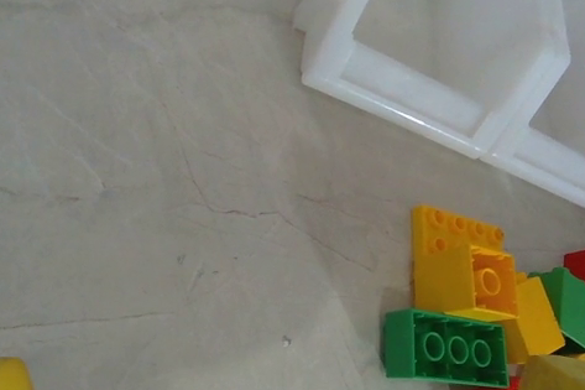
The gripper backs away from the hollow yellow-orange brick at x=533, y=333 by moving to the left.
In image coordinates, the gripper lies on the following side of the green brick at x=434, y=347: left.
